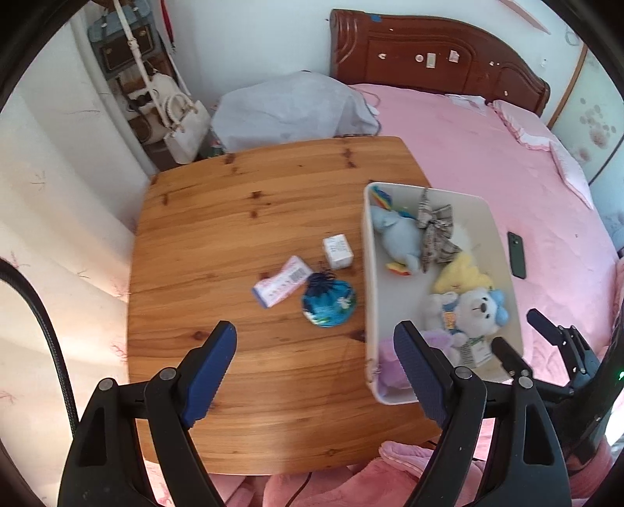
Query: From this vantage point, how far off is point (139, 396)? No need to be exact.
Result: Roughly 6 centimetres.
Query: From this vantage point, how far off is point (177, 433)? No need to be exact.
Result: Roughly 5 centimetres.
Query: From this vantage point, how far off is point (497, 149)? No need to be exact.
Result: Roughly 52 centimetres.
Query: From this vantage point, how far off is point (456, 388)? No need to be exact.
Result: Roughly 6 centimetres.
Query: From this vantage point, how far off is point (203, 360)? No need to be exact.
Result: Roughly 8 centimetres.
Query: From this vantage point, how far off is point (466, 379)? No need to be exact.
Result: Roughly 6 centimetres.
